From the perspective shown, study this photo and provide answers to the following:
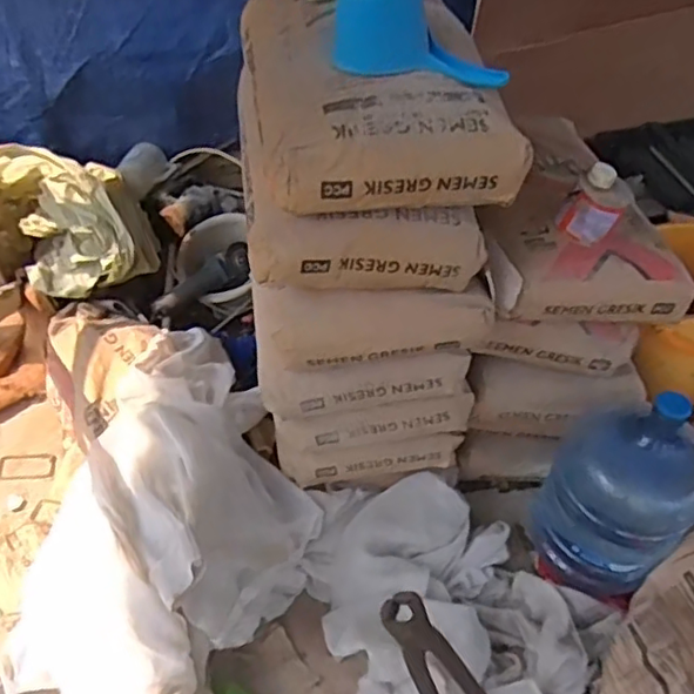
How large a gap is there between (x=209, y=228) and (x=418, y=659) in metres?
1.411

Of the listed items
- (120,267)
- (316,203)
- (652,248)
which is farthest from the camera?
(120,267)

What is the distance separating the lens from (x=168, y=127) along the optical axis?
1836 mm

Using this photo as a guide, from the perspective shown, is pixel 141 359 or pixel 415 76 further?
pixel 141 359

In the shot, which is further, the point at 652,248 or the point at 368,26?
the point at 652,248

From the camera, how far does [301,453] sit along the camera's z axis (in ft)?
4.328

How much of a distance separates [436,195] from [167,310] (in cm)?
90.5

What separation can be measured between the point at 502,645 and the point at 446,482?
0.321 m

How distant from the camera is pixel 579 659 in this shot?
1290 mm

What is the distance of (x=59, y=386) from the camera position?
4.664 ft

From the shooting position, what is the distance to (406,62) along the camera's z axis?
956 mm

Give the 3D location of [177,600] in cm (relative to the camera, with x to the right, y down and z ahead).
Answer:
(-25.8, 38.7, 106.0)

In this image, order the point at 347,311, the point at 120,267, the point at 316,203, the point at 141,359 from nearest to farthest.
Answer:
the point at 316,203, the point at 347,311, the point at 141,359, the point at 120,267

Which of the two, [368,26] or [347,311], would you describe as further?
[347,311]

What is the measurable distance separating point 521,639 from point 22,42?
64.70 inches

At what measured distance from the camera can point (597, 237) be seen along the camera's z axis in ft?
3.888

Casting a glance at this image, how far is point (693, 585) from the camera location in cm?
136.5

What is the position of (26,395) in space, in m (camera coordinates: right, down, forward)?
(-0.727, 0.109, 1.574)

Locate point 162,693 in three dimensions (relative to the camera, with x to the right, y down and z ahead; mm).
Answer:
(-283, 531, 1063)

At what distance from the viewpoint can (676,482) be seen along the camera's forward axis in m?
1.236

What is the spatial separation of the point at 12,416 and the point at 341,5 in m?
1.137

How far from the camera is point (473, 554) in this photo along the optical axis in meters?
1.409

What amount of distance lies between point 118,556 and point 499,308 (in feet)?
2.413
